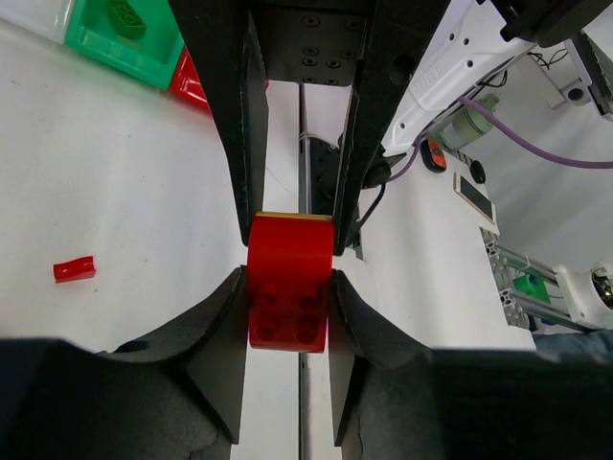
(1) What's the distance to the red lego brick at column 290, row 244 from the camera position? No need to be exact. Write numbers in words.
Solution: Fourteen centimetres.
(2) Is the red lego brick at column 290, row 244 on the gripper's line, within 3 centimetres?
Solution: Yes.
